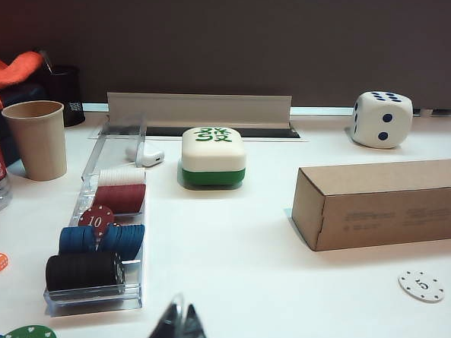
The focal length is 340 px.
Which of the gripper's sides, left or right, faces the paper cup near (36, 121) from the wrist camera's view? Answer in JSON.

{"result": "left"}

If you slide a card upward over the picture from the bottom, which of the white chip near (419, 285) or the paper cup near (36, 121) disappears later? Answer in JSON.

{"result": "the paper cup"}

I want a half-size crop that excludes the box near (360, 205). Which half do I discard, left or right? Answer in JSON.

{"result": "right"}

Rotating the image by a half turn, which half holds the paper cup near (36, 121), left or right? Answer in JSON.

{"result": "right"}

